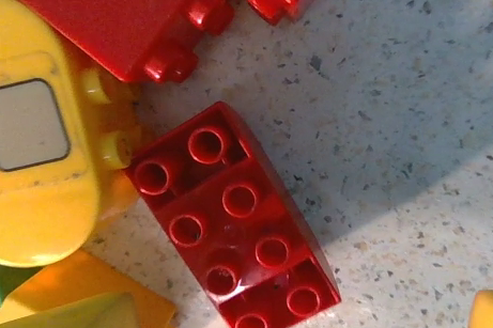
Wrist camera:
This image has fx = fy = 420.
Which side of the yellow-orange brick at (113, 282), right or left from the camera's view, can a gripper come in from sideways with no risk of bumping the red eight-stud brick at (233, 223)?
left
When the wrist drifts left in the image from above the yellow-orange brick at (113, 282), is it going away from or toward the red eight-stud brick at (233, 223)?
away from
